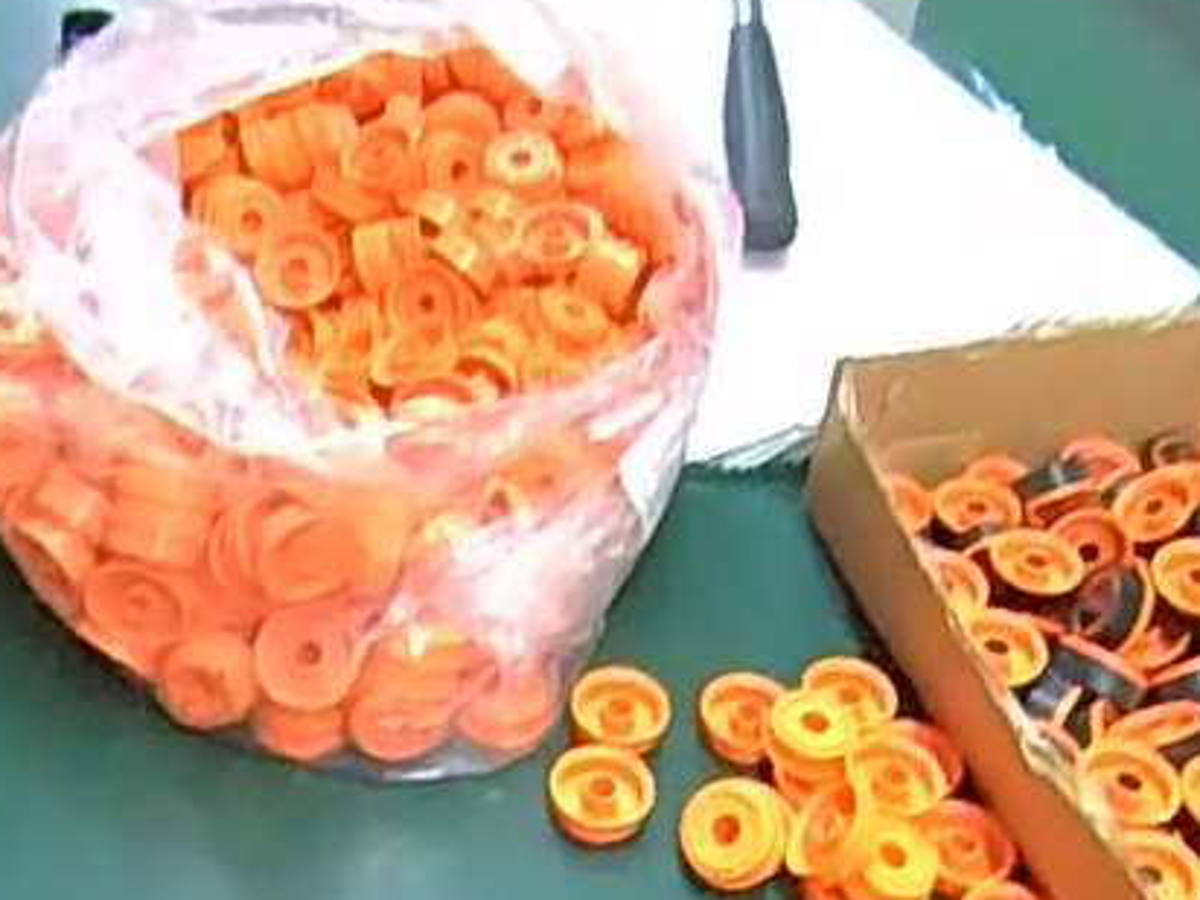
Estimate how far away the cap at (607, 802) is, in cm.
48.2
